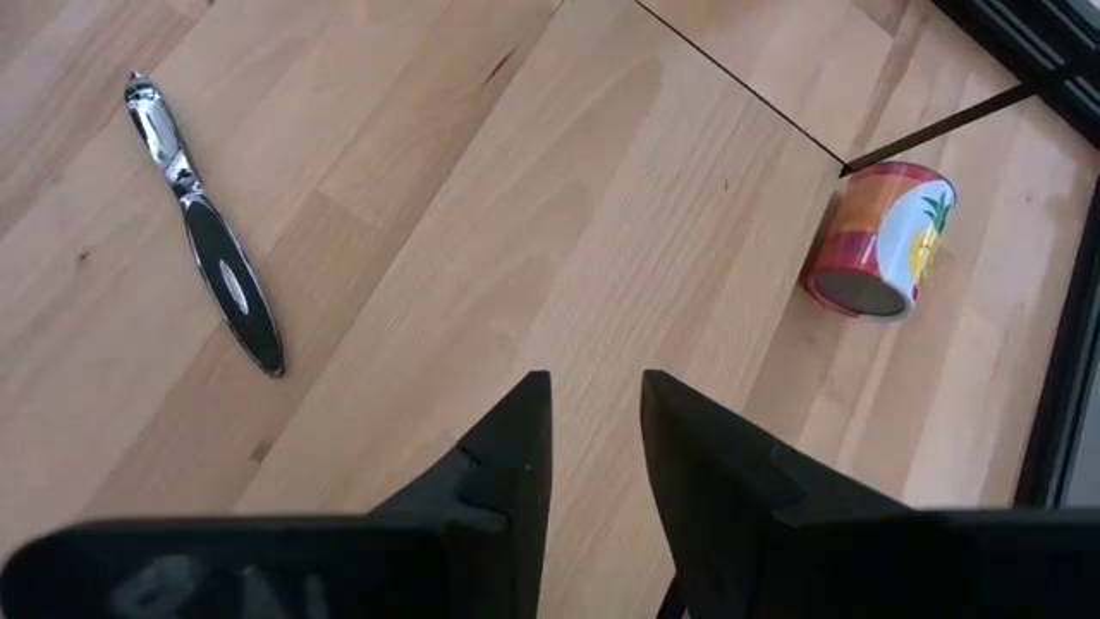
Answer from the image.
Estimate the physical length of the can from the picture. I need it in centimetres.
Answer: ~10.1 cm
